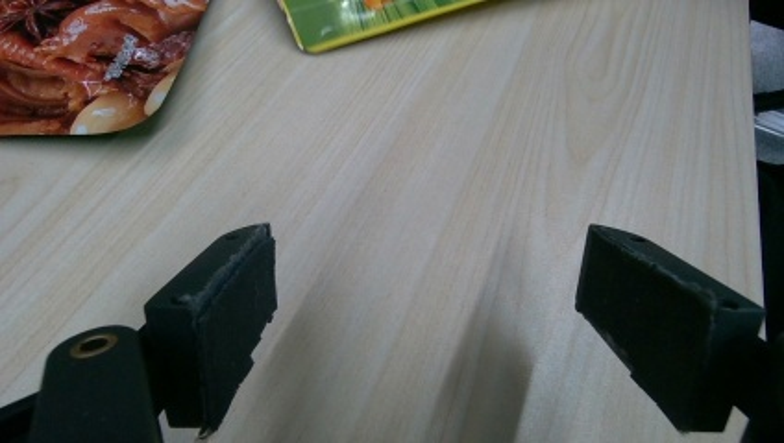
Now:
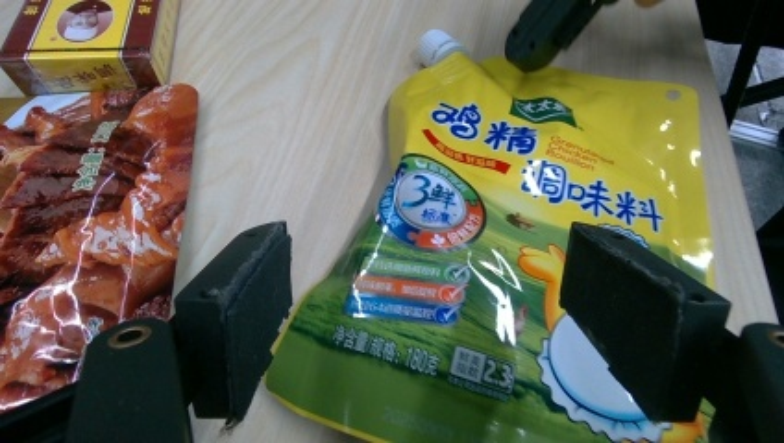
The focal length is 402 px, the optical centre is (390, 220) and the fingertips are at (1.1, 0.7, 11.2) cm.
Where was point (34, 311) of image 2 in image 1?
[83, 19]
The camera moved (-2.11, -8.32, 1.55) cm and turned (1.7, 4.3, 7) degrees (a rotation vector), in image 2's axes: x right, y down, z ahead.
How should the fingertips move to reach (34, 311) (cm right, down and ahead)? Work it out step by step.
Match in image 1: (83, 19)
Lens distortion: small
Corrected for the turn = (83, 19) rotated by (-1.7, -4.3, -7) degrees = (14, 64)
Parallax in y = 64 - 311 = -247 px
Pixels from centre = 64 - 220 = -156 px
Depth = (focal length * move down - pixels from centre * move ahead) / parallax = (402 * (-8.32) - (-156) * 1.55) / (-247) = (-3344.64 - (-241.8)) / (-247) = -3102.84 / (-247) = 12.6 cm
Right of the camera = (x - centre x) * depth / focal length = (34 - 390) * 12.6 / 402 = -11.2 cm
Down from the camera = (y - centre y) * depth / focal length = (311 - 220) * 12.6 / 402 = 2.9 cm
From the fingertips = (right, down, depth) - fingertips = (-11.2, 2.9, 12.6) - (1.1, 0.7, 11.2) = (-12.3, 2.2, 1.4) cm
Would closing now pinch that exact spot? no
